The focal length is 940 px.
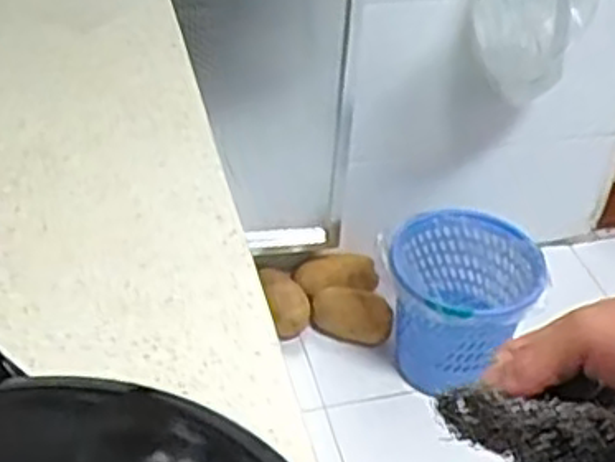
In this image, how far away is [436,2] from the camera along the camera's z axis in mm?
1456

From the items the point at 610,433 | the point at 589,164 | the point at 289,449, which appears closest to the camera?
the point at 610,433

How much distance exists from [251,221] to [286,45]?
297mm

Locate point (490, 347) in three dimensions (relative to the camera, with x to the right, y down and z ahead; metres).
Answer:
(0.274, 0.174, 1.396)

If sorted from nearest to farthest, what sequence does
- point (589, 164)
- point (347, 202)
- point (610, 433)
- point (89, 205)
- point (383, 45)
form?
point (610, 433), point (89, 205), point (383, 45), point (347, 202), point (589, 164)

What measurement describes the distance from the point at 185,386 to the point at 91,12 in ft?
1.44

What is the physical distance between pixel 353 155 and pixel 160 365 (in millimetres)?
991

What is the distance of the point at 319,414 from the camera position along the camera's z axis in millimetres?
1470

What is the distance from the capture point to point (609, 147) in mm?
1762

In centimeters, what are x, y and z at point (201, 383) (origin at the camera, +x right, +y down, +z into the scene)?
(-6.1, 8.9, 55.4)

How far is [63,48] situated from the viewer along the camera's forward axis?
32.66 inches

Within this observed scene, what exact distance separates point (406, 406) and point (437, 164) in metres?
0.42

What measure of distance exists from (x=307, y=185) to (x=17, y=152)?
859 millimetres

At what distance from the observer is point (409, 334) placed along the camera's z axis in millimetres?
1440

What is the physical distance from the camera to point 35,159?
69.9 centimetres

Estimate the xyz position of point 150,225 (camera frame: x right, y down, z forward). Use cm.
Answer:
(-10.8, -0.4, 65.7)

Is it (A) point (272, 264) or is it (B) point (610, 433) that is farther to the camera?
(A) point (272, 264)

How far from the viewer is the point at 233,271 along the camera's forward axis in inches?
24.64

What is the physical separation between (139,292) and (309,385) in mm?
928

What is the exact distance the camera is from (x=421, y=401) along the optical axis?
1.50m

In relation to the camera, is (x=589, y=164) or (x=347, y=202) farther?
(x=589, y=164)

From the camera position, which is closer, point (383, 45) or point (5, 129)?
point (5, 129)

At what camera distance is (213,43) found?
4.308 feet
